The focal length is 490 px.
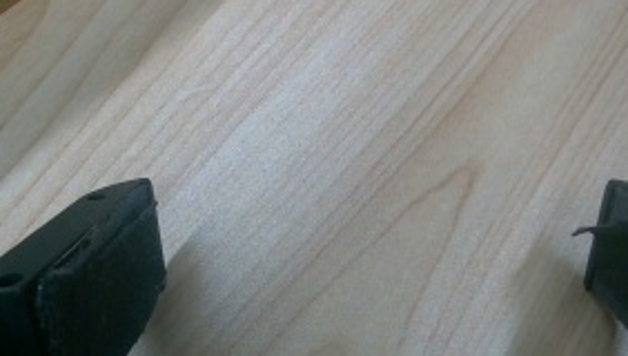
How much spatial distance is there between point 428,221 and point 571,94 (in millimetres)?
50

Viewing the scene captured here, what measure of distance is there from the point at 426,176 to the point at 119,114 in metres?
0.074

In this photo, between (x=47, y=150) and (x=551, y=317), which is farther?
(x=47, y=150)

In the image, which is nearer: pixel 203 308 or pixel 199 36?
pixel 203 308

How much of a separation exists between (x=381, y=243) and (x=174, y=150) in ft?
0.170

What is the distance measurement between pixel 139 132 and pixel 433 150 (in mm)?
68

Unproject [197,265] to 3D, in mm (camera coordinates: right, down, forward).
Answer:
(-24, 18, 100)

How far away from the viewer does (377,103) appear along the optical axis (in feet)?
0.383

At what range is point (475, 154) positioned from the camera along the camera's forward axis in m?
0.109

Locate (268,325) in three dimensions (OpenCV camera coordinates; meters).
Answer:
(-0.009, 0.029, 0.093)

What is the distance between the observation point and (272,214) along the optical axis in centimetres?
10.4

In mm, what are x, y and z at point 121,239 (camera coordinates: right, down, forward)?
(-30, 10, 77)

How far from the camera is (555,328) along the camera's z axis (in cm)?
9.0

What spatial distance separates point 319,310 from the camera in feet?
0.309

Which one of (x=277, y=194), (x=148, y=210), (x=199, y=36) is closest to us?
(x=148, y=210)

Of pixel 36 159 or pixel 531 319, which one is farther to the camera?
pixel 36 159

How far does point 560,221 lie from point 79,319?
0.301 feet

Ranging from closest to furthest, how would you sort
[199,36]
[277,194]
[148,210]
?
[148,210], [277,194], [199,36]

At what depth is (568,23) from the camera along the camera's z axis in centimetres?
12.6

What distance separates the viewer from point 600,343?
88 millimetres

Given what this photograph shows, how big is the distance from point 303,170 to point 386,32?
0.045m

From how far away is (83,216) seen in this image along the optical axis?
0.076 meters

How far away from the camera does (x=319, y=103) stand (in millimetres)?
117
